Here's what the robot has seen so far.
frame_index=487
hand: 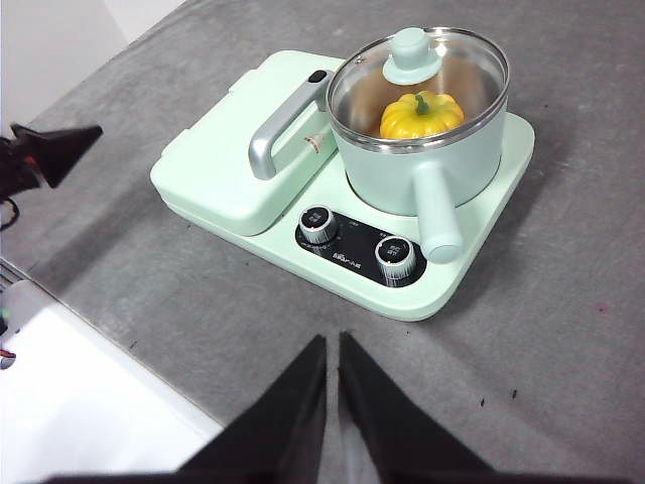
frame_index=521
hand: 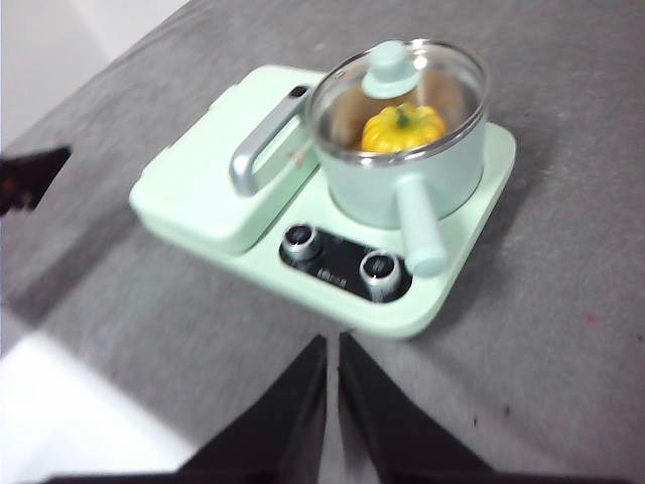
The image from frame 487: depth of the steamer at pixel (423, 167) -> 36.8 cm.
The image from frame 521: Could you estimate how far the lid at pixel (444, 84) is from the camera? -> 41.1 cm.
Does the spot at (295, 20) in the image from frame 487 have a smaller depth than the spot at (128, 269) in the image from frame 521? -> No.
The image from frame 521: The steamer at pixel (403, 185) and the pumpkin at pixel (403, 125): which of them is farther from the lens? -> The pumpkin.
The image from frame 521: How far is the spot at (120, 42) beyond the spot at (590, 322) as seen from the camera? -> 96.1 cm.
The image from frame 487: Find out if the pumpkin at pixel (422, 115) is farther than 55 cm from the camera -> No.
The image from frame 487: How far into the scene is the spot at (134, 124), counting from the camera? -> 73.3 cm.
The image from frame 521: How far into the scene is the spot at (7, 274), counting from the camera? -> 59.2 cm.
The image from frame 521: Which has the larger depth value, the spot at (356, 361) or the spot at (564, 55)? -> The spot at (564, 55).
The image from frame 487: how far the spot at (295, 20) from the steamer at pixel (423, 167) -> 58.0 cm.
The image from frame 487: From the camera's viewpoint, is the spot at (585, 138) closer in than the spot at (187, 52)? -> Yes.
